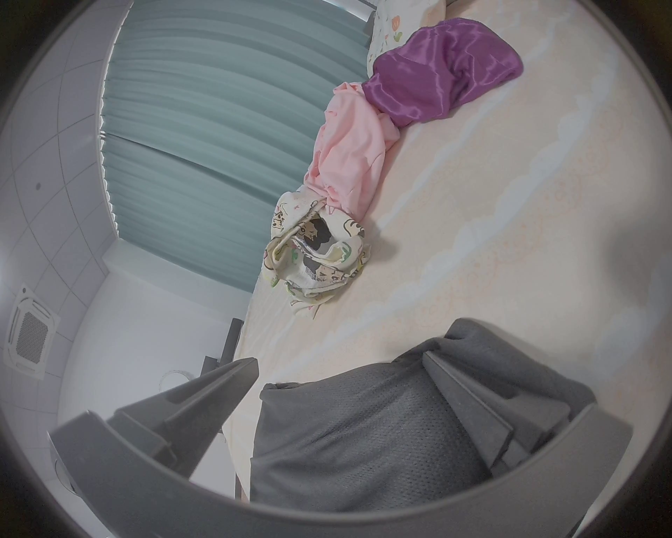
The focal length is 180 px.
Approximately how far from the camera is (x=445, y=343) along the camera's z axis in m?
0.071

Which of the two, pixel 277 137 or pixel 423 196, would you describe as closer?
pixel 423 196

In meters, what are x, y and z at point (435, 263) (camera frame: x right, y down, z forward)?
(0.058, -0.004, 0.098)

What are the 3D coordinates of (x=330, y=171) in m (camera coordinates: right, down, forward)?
(-0.007, -0.127, 0.218)

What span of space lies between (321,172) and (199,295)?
2869mm

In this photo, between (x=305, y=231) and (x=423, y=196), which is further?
(x=305, y=231)

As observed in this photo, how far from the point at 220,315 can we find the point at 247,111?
2.543 meters

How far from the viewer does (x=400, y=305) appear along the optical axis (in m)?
0.110

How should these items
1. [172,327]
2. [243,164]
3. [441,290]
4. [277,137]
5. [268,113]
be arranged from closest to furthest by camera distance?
[441,290], [268,113], [277,137], [243,164], [172,327]

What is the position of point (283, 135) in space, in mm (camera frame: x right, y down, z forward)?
(-401, -1035, 1176)

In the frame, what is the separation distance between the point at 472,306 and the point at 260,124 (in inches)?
64.77

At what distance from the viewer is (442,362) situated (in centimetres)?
6.7

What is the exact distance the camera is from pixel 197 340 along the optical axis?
7.056 feet

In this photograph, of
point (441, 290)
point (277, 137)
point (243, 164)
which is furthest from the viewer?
point (243, 164)

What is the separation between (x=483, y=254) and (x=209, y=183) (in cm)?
200.9

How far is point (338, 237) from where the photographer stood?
177 millimetres

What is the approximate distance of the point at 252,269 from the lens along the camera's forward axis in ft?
7.685

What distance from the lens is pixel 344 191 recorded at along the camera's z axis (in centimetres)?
18.8

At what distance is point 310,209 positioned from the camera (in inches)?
8.37

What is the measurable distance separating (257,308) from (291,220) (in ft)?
2.441

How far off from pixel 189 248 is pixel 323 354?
2.698 meters

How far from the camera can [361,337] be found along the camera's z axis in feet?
0.431

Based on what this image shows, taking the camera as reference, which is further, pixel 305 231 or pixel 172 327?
pixel 172 327
